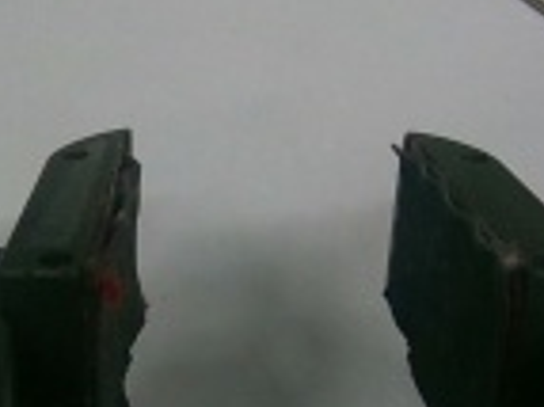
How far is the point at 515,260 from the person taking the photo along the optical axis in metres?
0.066

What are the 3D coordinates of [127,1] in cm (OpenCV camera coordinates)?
(-2.8, -3.8, 15.4)

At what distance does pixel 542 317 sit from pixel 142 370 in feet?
0.206

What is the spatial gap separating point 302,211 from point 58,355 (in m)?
0.072

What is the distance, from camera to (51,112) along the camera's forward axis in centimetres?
13.7

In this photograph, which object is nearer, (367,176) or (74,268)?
(74,268)

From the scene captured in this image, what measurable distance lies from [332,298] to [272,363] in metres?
0.014

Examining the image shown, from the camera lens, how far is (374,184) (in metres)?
0.136

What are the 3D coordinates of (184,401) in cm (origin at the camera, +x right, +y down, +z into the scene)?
(-1.2, 2.7, 11.2)

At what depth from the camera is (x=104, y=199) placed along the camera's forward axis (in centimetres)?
7.4

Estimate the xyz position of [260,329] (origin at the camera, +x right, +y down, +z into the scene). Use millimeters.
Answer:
(-2, 18, 119)

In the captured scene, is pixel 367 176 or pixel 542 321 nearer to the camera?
pixel 542 321

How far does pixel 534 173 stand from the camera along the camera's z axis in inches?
5.55

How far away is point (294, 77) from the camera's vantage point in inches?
5.78

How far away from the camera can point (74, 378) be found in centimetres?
6.3

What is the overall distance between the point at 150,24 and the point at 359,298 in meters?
0.065

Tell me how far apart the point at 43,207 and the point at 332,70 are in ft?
0.282

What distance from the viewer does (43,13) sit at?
0.150 m

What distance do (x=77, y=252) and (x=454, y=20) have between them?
11.4 centimetres

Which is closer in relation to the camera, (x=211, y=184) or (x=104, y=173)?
(x=104, y=173)

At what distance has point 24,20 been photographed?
14.8cm
